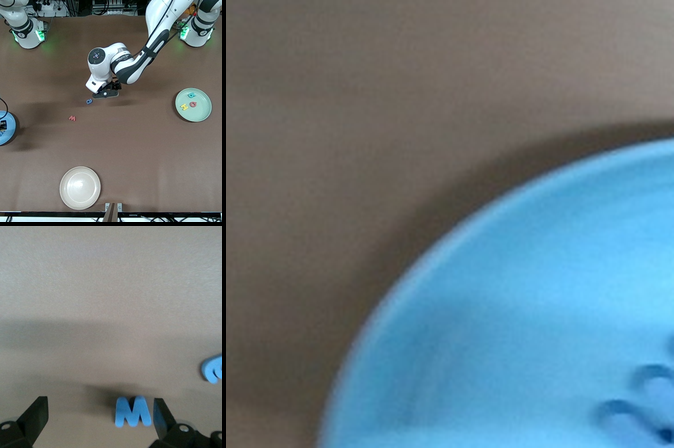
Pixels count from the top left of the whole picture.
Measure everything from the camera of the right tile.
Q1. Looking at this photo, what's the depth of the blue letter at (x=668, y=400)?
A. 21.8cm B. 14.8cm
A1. A

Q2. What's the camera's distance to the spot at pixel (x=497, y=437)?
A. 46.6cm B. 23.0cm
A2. B

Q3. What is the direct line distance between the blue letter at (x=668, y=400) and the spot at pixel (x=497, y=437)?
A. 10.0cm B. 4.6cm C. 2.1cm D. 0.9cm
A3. B

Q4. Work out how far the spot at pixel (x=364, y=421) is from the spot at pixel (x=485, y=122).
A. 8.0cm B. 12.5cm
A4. A

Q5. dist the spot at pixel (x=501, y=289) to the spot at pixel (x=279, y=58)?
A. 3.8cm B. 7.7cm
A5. B

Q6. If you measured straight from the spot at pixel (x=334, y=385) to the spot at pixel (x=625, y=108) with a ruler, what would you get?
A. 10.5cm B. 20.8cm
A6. A

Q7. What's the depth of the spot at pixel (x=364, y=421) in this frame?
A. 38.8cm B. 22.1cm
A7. B

